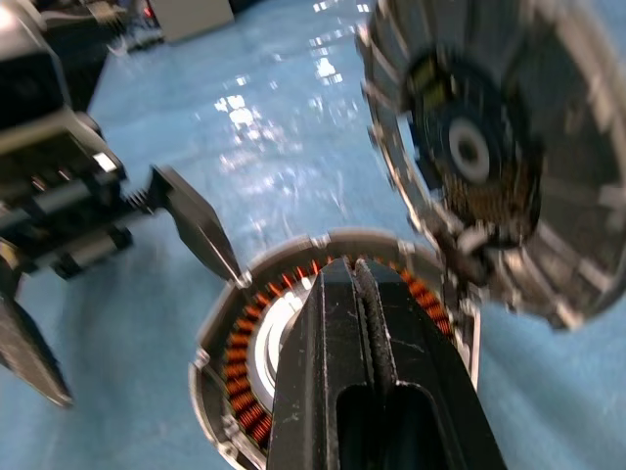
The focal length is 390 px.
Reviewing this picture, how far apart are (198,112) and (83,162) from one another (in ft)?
0.838

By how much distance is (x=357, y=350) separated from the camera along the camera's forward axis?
0.063 meters

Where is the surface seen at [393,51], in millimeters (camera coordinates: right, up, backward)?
(22, 48, -100)

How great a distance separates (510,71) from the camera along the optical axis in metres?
0.071

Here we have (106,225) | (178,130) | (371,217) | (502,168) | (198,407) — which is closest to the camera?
(502,168)

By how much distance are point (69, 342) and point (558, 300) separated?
216mm

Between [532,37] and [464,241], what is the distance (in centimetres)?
5.8

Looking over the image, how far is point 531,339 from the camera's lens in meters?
0.146

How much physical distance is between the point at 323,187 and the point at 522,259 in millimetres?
171

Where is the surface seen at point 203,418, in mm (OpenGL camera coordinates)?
(-37, -65, -136)

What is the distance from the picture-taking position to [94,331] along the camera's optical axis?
0.653ft

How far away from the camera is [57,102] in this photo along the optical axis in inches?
6.25

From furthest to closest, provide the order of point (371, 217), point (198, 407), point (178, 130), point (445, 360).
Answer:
point (178, 130) > point (371, 217) > point (198, 407) > point (445, 360)

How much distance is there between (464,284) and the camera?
0.377ft

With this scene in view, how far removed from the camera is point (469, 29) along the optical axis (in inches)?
2.91

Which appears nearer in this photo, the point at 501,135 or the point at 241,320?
the point at 501,135

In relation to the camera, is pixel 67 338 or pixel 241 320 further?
pixel 67 338

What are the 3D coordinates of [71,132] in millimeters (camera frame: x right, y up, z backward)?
(-102, 44, -165)

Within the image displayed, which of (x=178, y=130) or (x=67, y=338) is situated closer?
(x=67, y=338)

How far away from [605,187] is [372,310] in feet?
0.146

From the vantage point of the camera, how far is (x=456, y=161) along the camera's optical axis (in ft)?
0.339

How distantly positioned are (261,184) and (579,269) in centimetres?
21.8

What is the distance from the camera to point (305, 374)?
6.1 cm
